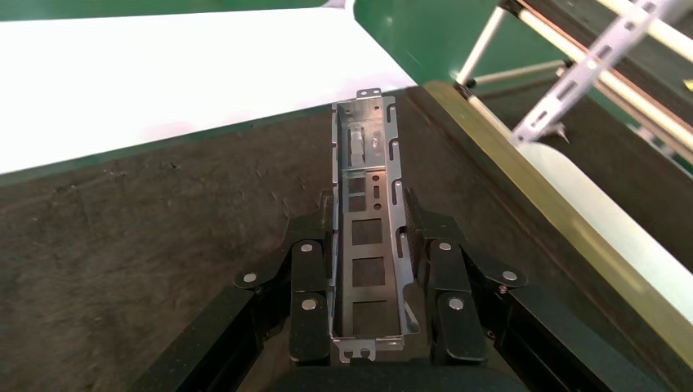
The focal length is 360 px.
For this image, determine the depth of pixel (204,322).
8.8 cm.

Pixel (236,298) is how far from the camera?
9.7 cm.

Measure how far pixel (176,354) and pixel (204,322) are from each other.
1.0 cm.

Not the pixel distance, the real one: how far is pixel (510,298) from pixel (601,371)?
2.6 cm.

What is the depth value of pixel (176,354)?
7.9 cm.

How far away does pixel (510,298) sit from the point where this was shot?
9.7 cm.

